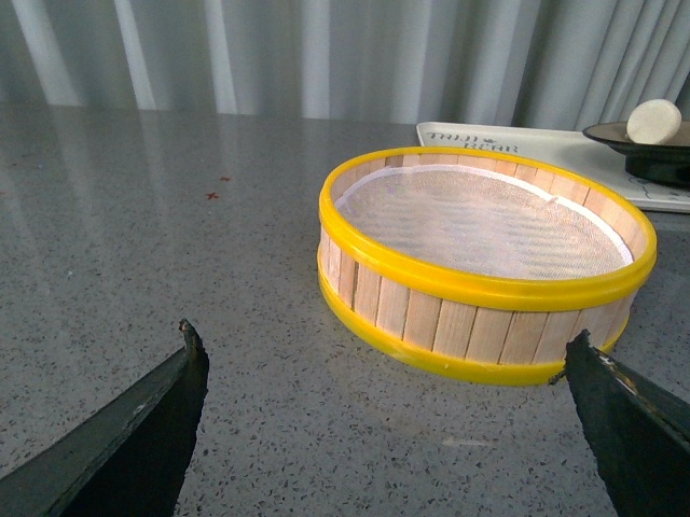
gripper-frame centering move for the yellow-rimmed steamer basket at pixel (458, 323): Right 4.9 centimeters, down 6.6 centimeters.
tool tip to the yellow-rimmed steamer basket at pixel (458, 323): 12.7 centimeters.
